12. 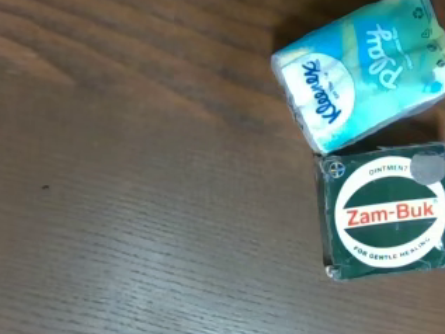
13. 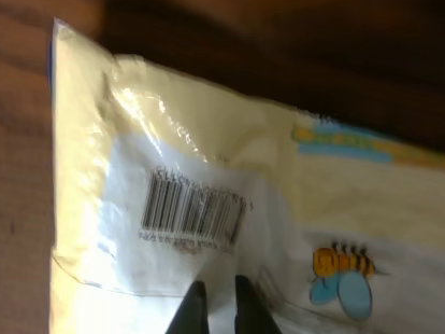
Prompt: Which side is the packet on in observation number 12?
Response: right

